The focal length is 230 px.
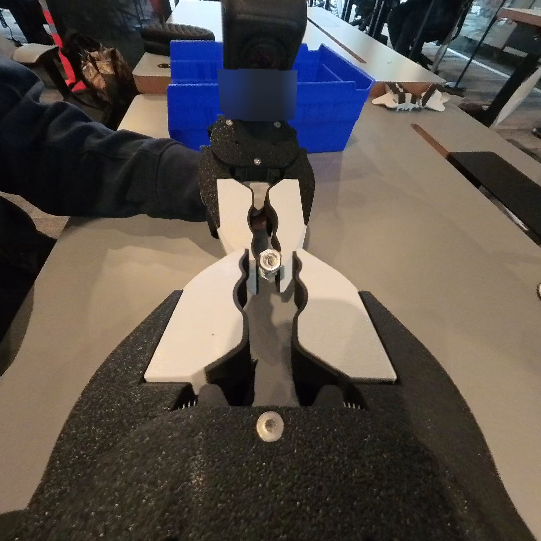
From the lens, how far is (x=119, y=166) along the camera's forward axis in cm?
25.3

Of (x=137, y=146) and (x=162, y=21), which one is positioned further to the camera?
(x=162, y=21)

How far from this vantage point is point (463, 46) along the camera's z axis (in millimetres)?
3895

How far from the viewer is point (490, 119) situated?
5.920ft

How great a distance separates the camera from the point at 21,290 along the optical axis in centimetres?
21.4

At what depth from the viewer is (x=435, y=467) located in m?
0.043

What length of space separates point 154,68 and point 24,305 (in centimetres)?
58.4

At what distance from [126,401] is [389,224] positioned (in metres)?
0.323

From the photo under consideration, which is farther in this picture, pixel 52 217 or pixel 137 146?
pixel 52 217

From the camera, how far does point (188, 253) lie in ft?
0.833

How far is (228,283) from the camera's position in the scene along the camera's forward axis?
9.7 cm

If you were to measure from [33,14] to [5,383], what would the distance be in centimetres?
371.8

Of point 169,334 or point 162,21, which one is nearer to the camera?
point 169,334

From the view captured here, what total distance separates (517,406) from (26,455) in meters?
0.360

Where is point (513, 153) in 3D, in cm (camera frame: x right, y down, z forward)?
(46.6, -22.5, 43.5)

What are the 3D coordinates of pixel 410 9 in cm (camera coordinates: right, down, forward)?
(143.9, -269.3, 233.9)

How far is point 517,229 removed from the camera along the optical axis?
0.307 meters

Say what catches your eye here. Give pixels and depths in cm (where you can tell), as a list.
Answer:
- nut (268, 275)
- blue plastic bin (322, 102): 32.0 cm
